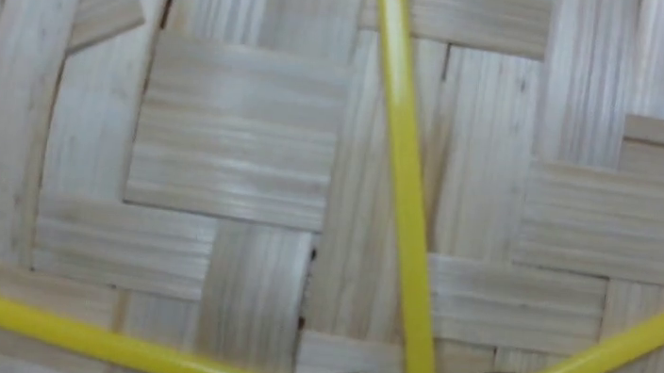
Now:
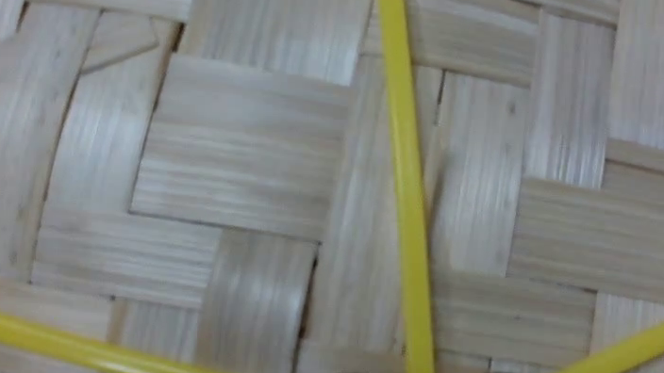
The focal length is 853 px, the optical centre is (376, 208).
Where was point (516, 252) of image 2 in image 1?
[521, 237]
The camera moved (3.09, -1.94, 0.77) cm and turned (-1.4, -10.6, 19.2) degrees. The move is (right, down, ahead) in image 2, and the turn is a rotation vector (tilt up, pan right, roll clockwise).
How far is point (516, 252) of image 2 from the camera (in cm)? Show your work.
In image 1: (521, 237)
Lens distortion: small
Corrected for the turn = (521, 237) rotated by (1.4, 10.6, -19.2) degrees = (686, 138)
Parallax in x = 686 - 516 = 170 px
Pixels from centre = 686 - 376 = 310 px
Depth = (focal length × move right - pixels from centre × move ahead) / parallax = (853 × 3.09 - 310 × 0.77) / 170 = (2635.77 - 238.7) / 170 = 2397.07 / 170 = 14.1 cm
